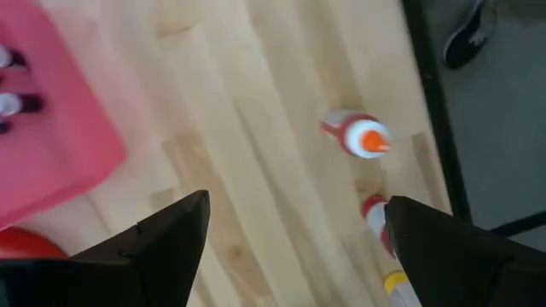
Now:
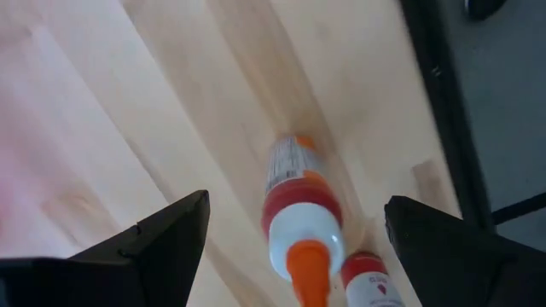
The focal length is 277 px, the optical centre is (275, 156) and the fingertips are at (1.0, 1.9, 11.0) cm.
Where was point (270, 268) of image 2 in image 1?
[314, 201]
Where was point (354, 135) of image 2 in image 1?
[379, 111]
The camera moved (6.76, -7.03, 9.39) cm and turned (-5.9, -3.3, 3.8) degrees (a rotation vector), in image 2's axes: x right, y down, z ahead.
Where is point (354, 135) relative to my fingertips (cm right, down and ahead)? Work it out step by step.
Match in image 1: (379, 111)
Lens distortion: small
Corrected for the turn = (379, 111) rotated by (5.9, 3.3, -3.8) degrees = (396, 72)
Disparity in y = 72 - 135 = -63 px
Pixels from centre = 72 - 156 = -84 px
Depth = (focal length * move down - pixels from centre * move ahead) / disparity = (277 * (-7.03) - (-84) * 9.39) / (-63) = (-1947.31 - (-788.76)) / (-63) = -1158.55 / (-63) = 18.4 cm
Right of the camera = (x - centre x) * depth / focal length = (354 - 275) * 18.4 / 277 = 5.2 cm
Down from the camera = (y - centre y) * depth / focal length = (135 - 156) * 18.4 / 277 = -1.4 cm
From the fingertips = (right, down, depth) - fingertips = (5.2, -1.4, 18.4) - (1.0, 1.9, 11.0) = (4.2, -3.3, 7.4) cm
Between the fingers? no
